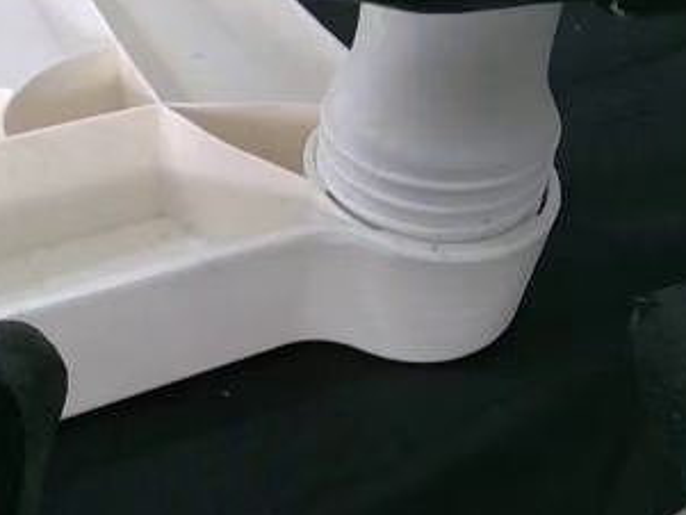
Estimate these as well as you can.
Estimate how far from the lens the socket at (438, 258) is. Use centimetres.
19.5 cm
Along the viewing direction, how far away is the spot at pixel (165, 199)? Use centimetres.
22.7 cm
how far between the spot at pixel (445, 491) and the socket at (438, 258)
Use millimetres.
53 mm
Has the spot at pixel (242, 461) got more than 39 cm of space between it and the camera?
no
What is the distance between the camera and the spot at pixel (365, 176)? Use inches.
7.6 in
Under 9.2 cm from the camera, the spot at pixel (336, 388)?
no
